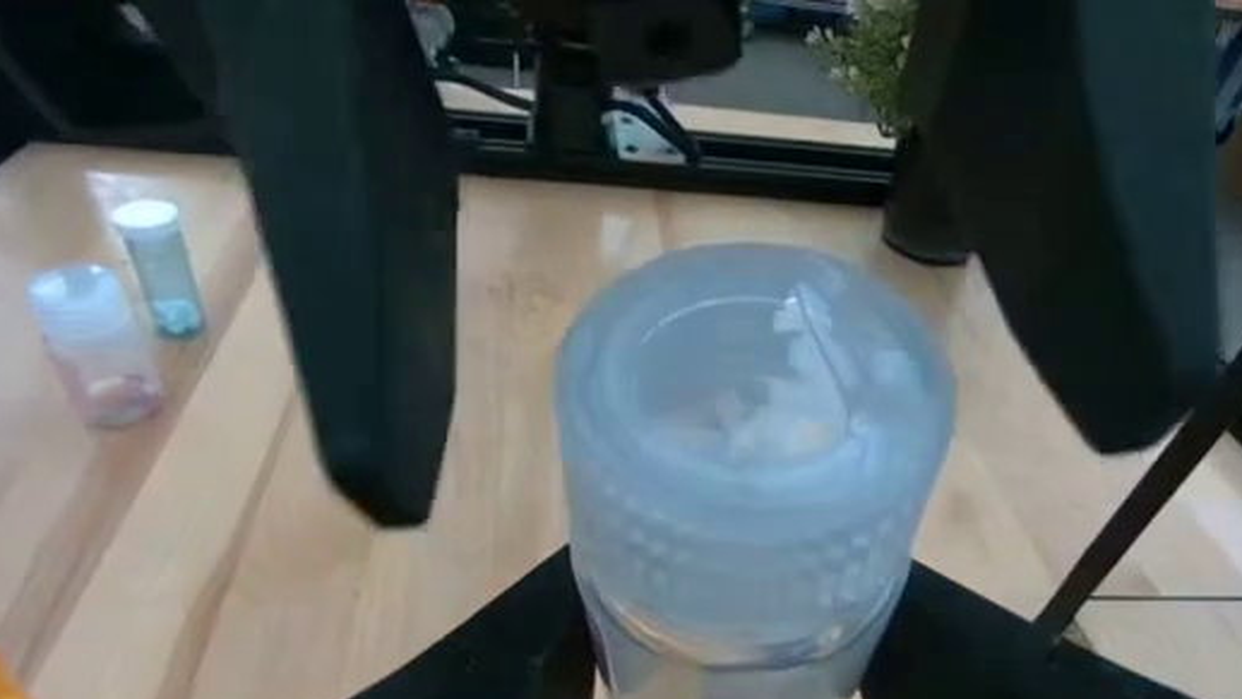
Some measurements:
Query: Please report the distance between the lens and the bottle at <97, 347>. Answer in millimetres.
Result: 306 millimetres
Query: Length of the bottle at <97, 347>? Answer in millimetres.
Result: 67 millimetres
